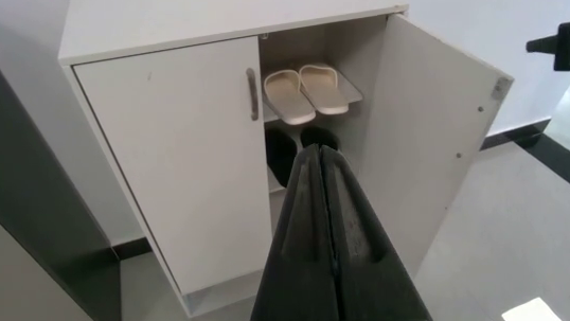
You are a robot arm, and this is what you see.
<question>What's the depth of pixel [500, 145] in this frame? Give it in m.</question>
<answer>1.356</answer>
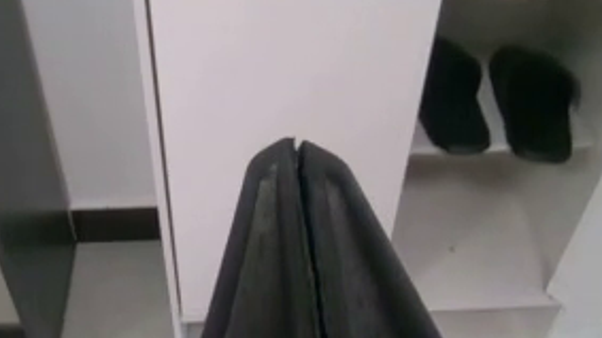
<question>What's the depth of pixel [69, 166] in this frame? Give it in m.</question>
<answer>0.962</answer>
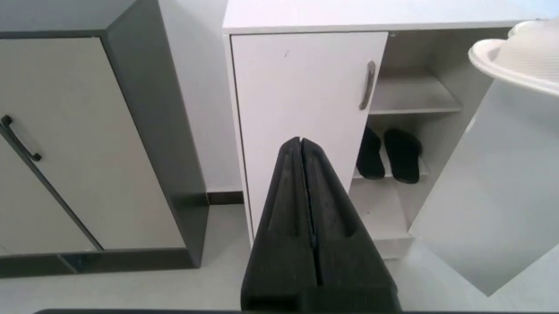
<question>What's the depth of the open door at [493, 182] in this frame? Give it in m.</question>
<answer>0.579</answer>
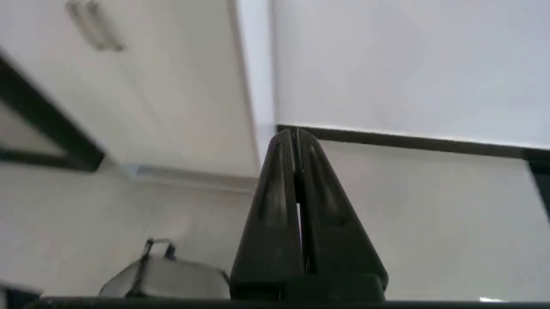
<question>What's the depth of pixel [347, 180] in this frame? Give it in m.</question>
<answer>1.103</answer>
